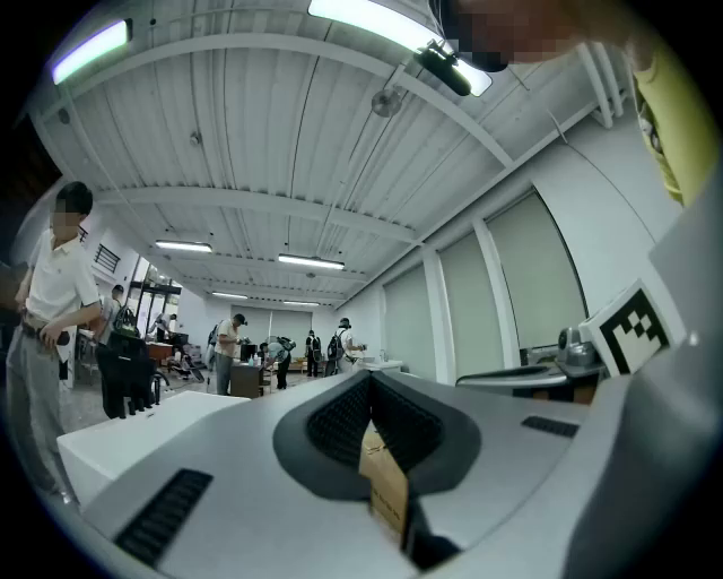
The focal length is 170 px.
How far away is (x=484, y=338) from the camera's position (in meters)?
1.835

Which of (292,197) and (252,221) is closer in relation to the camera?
(292,197)

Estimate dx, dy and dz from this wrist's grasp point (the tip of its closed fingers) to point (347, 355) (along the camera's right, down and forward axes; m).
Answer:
(-0.335, 1.177, 2.882)

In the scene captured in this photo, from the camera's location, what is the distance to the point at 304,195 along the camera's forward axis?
77.68 inches

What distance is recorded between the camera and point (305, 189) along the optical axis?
189.0 cm

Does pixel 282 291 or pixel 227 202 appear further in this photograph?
pixel 282 291

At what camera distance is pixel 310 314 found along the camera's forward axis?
4.857m

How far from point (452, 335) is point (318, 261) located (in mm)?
2503

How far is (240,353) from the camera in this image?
16.447 ft

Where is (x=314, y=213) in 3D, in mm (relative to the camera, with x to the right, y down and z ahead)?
(-664, -990, 2083)

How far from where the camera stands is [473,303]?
6.696 feet

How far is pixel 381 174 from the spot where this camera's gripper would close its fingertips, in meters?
2.134

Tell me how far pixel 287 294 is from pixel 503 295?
474.0 cm

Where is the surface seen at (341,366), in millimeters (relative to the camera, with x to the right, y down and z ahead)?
(-441, 1470, 3012)

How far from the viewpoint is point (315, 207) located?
209.0 centimetres

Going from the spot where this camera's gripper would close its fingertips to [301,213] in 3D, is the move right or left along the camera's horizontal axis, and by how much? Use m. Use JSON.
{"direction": "left", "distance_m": 0.831}

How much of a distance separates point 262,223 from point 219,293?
10.561 ft

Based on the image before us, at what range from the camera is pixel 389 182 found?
6.089 feet

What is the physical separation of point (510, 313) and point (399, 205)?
1.934m

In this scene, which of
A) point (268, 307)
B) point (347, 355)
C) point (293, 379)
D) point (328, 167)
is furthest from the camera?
point (268, 307)

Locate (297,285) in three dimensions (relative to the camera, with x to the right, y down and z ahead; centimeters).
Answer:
(-192.4, -8.5, 466.4)

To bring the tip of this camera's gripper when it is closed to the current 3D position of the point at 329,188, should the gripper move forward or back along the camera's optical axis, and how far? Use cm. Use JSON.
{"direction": "forward", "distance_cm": 179.8}

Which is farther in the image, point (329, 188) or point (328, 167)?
point (329, 188)

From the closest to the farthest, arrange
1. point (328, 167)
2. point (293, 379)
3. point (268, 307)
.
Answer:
point (328, 167)
point (293, 379)
point (268, 307)

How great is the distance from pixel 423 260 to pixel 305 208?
2100 mm

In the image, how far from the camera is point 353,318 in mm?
4919

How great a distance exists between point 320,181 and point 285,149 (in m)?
0.539
